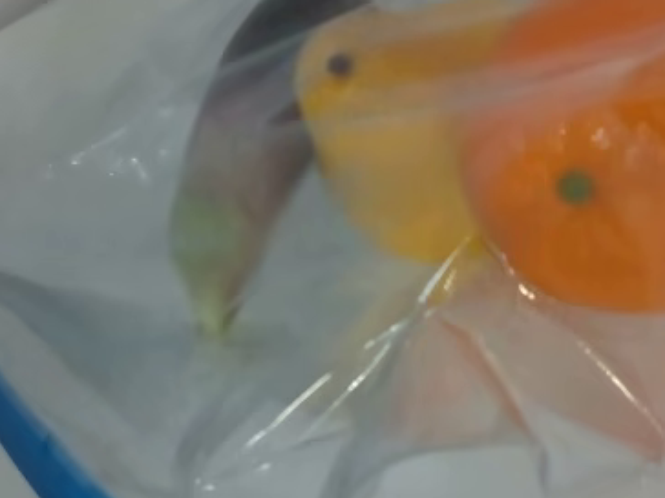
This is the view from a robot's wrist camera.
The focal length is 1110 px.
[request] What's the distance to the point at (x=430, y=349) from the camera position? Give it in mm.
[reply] Roughly 337 mm
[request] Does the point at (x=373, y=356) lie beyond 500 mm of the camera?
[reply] No
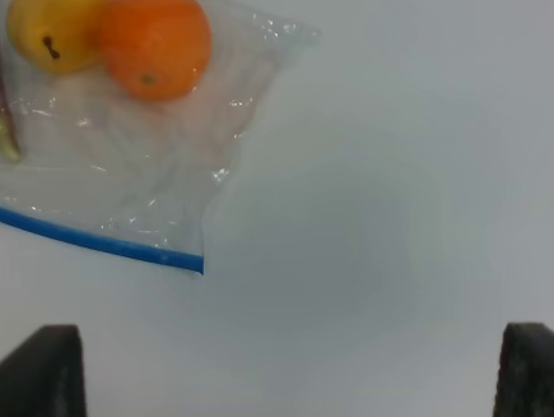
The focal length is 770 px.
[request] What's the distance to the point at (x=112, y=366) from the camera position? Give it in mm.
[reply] Roughly 410 mm
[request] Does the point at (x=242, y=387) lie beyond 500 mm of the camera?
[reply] No
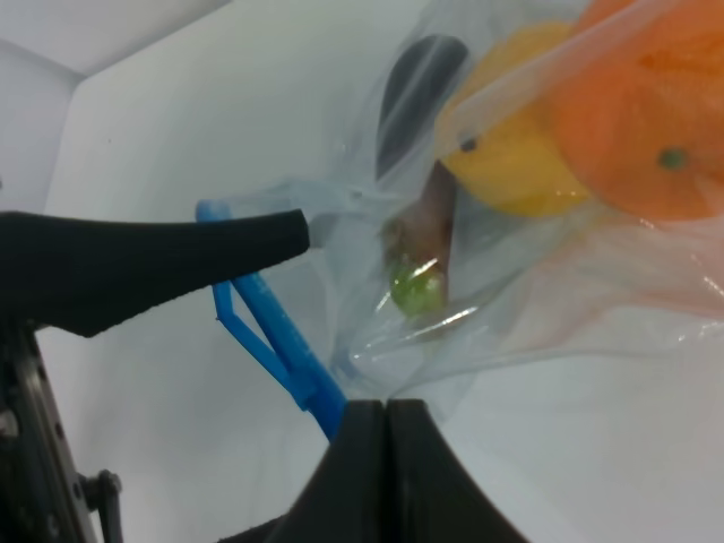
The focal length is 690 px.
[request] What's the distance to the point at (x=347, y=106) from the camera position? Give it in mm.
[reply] Roughly 420 mm
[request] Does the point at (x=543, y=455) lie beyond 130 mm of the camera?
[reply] Yes
